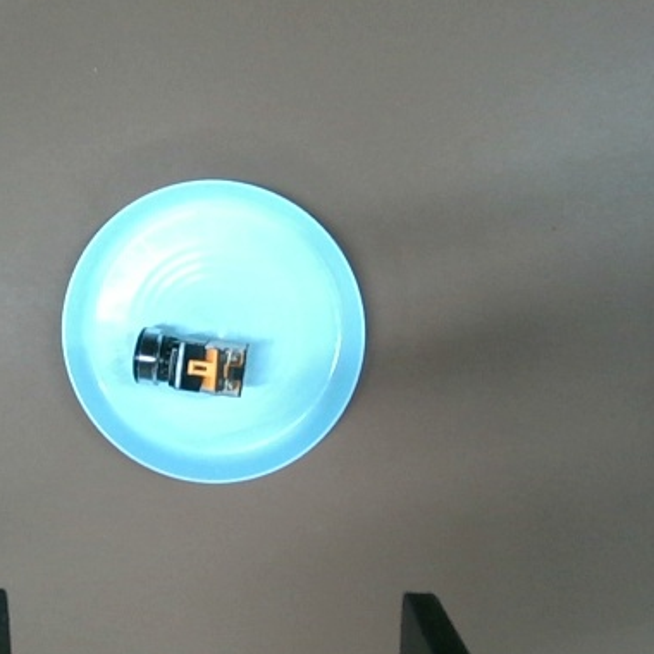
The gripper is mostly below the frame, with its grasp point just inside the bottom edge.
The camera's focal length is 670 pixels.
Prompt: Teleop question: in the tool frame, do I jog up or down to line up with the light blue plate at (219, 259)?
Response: up

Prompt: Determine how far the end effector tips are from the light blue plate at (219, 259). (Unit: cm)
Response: around 27.9 cm

